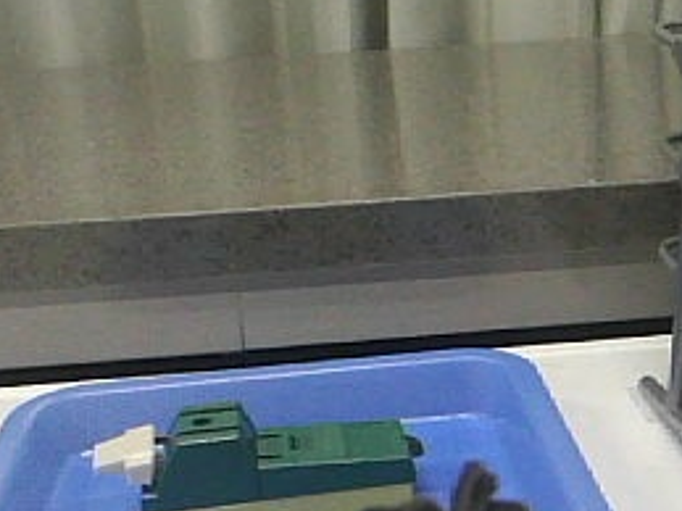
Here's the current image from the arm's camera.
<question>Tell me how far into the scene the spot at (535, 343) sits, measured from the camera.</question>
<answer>Approximately 76.8 cm.</answer>
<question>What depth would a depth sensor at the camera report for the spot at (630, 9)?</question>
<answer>Approximately 110.9 cm.</answer>
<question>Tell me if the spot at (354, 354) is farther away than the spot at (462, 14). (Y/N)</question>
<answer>N.</answer>
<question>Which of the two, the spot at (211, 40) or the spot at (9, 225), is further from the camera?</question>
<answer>The spot at (211, 40).</answer>
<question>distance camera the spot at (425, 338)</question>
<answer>Approximately 76.5 cm.</answer>
